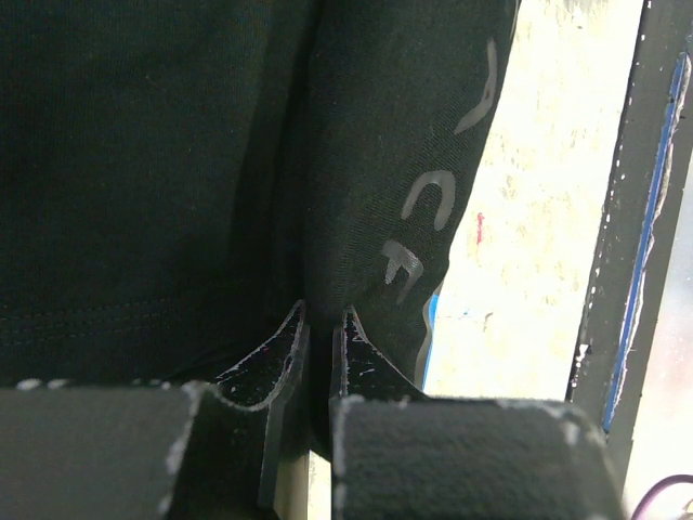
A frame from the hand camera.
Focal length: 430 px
Question: Which sits in front relative to the camera, the point at (220, 161) or the point at (558, 126)?
Answer: Of the point at (220, 161) and the point at (558, 126), the camera is closer to the point at (220, 161).

Question: How far away from the viewer does the point at (428, 252) sit?
Answer: The point at (428, 252) is at a depth of 16.3 cm.

Question: Where along the depth axis is the point at (26, 329), counting from the camera?
Answer: The point at (26, 329) sits 11.3 cm from the camera.

Question: I'd like the distance from the camera to the point at (393, 55).
Answer: Seen from the camera, the point at (393, 55) lies at a depth of 13.4 cm.

Question: distance camera the point at (165, 263)
Answer: Looking through the camera, the point at (165, 263) is about 13.2 cm away.

